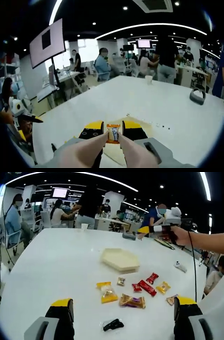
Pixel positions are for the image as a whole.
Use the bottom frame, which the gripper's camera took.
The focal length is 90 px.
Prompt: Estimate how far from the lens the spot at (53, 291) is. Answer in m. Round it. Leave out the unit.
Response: 0.2

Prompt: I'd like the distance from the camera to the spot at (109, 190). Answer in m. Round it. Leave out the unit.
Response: 4.8

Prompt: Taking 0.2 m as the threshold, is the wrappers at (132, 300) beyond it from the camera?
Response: Yes.

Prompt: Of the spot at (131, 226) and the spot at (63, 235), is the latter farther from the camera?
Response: No.

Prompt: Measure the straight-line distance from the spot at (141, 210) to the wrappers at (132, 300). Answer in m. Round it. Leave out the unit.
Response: 6.7

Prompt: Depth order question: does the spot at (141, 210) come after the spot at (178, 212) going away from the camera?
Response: Yes.

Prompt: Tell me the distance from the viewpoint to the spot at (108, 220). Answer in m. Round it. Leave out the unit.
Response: 2.8

